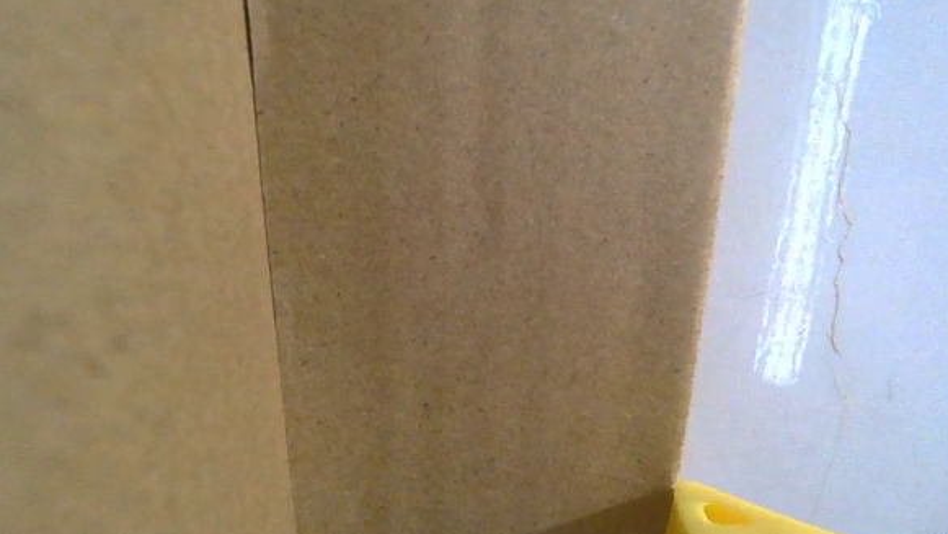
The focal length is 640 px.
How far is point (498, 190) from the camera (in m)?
0.067
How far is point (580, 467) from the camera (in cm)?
7.9
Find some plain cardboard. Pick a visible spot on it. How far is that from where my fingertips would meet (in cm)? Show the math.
Where the fingertips would meet: pixel (480, 522), depth: about 9.4 cm
Plain cardboard: pixel (495, 72), depth: about 6.4 cm
Ahead = object depth - fingertip depth = 6.4 - 9.4 = -3.0 cm
Right of the fingertips: about 0.1 cm
Down from the fingertips: about -5.6 cm
Distance = sqrt(ahead^2 + right^2 + down^2) = sqrt((-3.0)^2 + 0.1^2 + (-5.6)^2) = 6.4 cm
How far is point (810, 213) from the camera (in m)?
0.221
